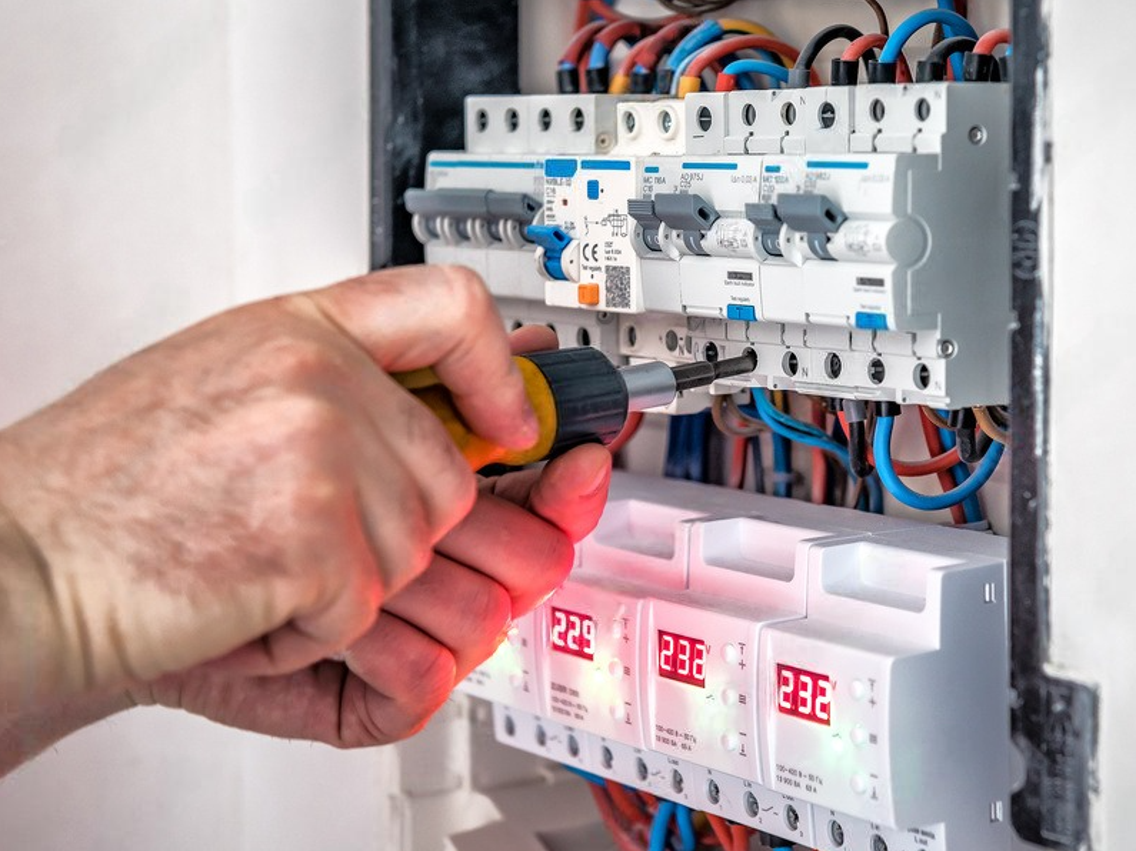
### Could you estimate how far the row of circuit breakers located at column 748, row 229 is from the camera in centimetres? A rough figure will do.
74 cm

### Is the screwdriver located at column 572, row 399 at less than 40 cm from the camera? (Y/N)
N

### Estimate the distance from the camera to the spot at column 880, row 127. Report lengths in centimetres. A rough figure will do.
72 cm

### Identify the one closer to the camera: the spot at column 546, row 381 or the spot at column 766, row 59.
the spot at column 546, row 381

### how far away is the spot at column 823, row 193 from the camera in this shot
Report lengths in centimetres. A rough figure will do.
71 cm

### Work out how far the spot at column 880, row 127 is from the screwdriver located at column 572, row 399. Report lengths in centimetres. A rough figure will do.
13 cm

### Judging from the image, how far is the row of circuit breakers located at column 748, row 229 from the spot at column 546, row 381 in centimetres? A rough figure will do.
11 cm

